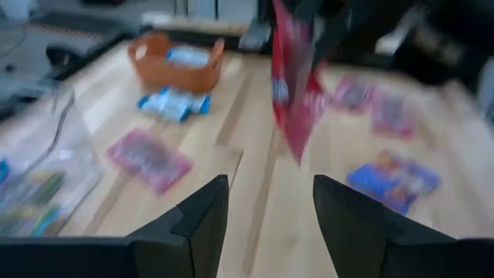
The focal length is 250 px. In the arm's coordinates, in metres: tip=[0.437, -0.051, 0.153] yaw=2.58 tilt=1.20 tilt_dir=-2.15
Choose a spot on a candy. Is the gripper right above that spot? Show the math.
Candy: pixel (296, 100)
Going straight down, the gripper lands: below the picture
Offset right in the picture ≈ 0.009 m
Offset up in the picture ≈ 0.021 m
Picture right, in the arm's axes = (cos(yaw), sin(yaw)) = (cos(2.58), sin(2.58)) = (-0.846, 0.533)
Picture up, in the arm's axes = (-sin(yaw), cos(yaw)) = (-0.533, -0.846)
Move = offset right × picture right + offset up × picture up = 0.009 × (-0.846, 0.533) + 0.021 × (-0.533, -0.846) = (-0.019, -0.013) m
Target = tip + move = (0.437, -0.051) + (-0.019, -0.013) = (0.418, -0.064) m
Length of the move = √((-0.019)² + (-0.013)²) = 0.023 m
Lined up (within 0.02 m)? 0.023 ≥ 0.02, so no
